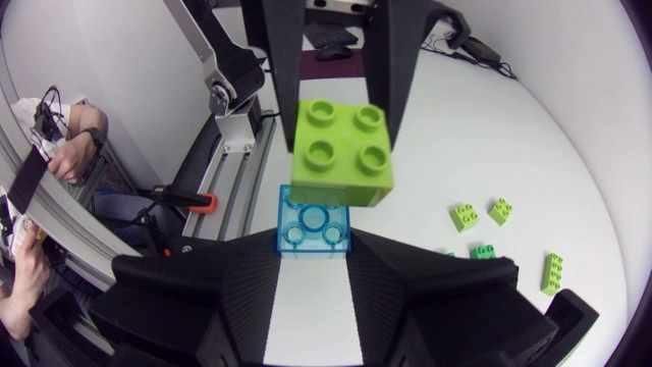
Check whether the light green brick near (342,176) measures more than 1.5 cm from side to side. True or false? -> true
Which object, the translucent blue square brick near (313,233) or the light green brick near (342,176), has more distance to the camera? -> the translucent blue square brick
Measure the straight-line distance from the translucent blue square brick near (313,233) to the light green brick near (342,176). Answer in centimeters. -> 4.4 cm
